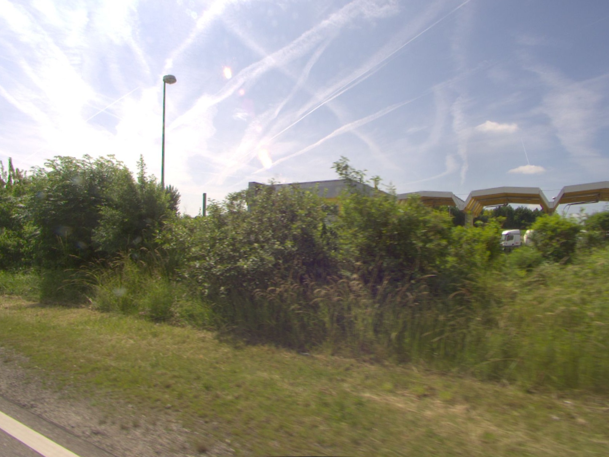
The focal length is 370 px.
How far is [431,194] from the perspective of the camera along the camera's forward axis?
24745 millimetres

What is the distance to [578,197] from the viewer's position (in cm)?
2366

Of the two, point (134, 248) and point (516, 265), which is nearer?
point (516, 265)

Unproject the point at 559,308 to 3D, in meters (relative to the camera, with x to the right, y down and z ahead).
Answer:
(3.25, 0.98, 4.70)

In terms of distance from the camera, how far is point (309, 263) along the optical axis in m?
7.26

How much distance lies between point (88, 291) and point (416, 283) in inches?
300

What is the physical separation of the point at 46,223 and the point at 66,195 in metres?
0.91

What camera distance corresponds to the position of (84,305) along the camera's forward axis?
28.3 ft

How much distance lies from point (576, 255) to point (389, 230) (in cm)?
348

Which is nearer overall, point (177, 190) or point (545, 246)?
point (545, 246)

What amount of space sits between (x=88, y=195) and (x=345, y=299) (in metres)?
8.27

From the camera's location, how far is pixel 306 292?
6.78 meters

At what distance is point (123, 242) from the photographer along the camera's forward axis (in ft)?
30.7

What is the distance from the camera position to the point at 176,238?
793 centimetres

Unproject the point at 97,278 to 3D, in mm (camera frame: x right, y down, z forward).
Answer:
(-5309, 1250, 9620)

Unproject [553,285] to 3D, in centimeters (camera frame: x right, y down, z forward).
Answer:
(362, 79, 537)

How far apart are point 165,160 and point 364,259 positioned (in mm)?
14639

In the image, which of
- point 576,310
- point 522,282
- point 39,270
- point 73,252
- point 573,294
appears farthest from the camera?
point 73,252

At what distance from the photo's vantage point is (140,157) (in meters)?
10.1

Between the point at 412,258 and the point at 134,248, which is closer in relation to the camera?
the point at 412,258

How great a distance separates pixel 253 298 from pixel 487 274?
153 inches

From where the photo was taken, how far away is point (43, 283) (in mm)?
10021

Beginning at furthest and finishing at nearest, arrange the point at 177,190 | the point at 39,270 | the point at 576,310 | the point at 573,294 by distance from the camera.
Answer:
the point at 177,190
the point at 39,270
the point at 573,294
the point at 576,310
